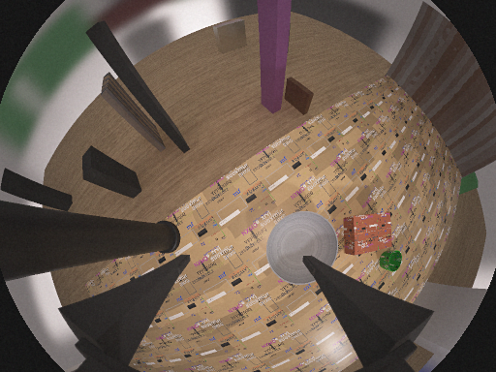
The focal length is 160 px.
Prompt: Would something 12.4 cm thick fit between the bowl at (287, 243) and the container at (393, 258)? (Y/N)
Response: Y.

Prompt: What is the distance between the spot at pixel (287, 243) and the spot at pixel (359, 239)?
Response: Around 18.0 cm.

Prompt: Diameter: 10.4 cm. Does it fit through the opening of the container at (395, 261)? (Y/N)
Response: N.

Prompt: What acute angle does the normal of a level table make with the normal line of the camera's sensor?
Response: Around 17°.

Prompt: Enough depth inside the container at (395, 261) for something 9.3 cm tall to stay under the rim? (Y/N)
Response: N.

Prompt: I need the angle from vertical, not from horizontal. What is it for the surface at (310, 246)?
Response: Around 88°.

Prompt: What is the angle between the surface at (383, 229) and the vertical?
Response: Around 90°.

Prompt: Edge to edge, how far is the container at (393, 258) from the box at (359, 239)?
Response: Around 2.1 cm.

